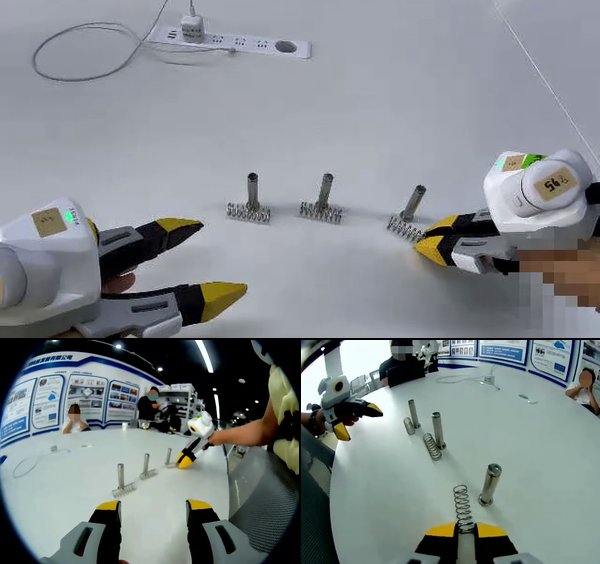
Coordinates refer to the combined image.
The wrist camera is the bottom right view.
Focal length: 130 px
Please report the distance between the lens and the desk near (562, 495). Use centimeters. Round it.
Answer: 12 cm
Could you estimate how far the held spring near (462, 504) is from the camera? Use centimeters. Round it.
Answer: 13 cm
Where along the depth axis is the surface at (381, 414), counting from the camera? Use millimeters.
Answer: 233 mm
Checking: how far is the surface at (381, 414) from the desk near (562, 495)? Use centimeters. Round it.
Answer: 35 cm
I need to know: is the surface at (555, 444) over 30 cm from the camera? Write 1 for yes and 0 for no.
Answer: 0
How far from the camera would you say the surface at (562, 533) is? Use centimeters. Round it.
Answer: 8 cm
